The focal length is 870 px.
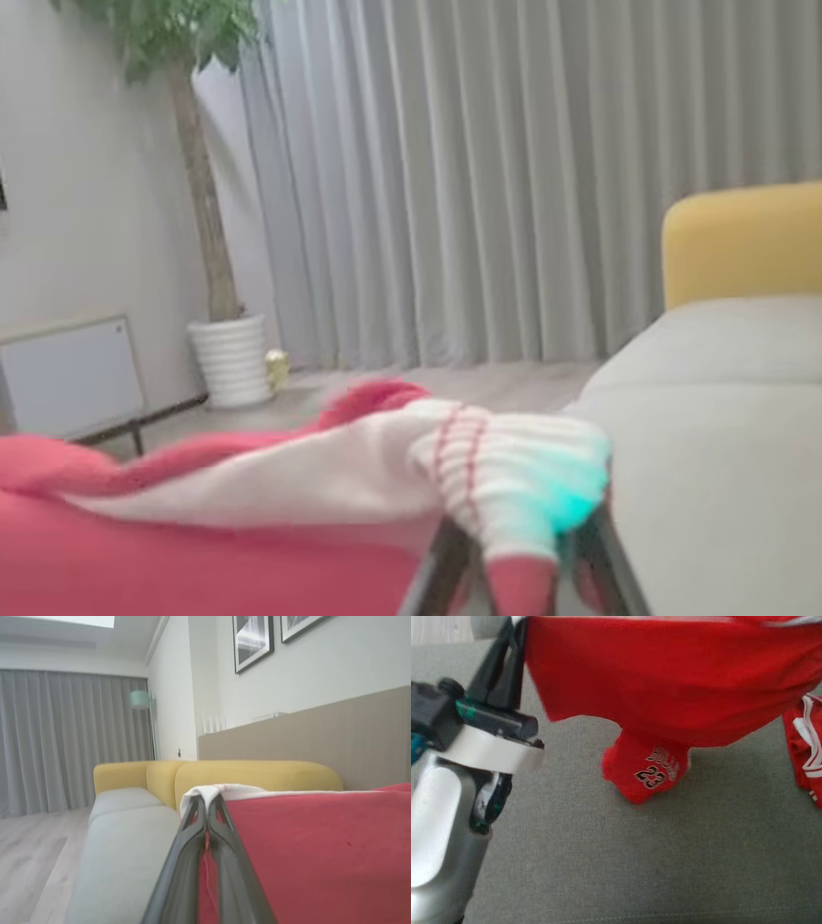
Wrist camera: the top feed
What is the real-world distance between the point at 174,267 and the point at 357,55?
127.1cm

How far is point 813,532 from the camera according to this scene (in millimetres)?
825

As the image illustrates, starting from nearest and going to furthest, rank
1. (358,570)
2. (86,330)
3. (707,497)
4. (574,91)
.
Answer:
(358,570) < (707,497) < (86,330) < (574,91)

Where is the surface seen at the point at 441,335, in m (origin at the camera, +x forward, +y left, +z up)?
(4.203, -0.150, -0.132)

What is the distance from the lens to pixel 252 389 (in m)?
3.769

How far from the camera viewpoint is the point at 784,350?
1755mm

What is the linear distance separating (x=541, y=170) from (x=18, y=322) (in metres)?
2.138

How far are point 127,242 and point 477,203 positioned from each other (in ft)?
4.848

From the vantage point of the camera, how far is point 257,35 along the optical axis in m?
3.699

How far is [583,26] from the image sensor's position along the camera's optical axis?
375.4 centimetres

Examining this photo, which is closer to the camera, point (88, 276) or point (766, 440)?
point (766, 440)

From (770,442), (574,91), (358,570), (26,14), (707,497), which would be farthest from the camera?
(574,91)

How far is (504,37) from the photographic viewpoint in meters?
3.894

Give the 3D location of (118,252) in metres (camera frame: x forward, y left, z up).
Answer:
(3.559, 1.110, 0.200)

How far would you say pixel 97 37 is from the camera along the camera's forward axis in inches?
142.32

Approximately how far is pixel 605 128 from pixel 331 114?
1288 millimetres

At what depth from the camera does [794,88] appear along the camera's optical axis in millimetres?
3443

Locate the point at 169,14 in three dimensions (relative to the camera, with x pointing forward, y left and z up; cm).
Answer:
(360.2, 89.5, 108.8)

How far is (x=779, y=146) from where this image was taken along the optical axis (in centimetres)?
349.1

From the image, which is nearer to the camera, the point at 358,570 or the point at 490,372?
the point at 358,570

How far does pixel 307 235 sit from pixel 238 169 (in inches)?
17.00

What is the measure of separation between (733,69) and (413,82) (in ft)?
4.538

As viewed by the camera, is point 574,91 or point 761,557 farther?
point 574,91
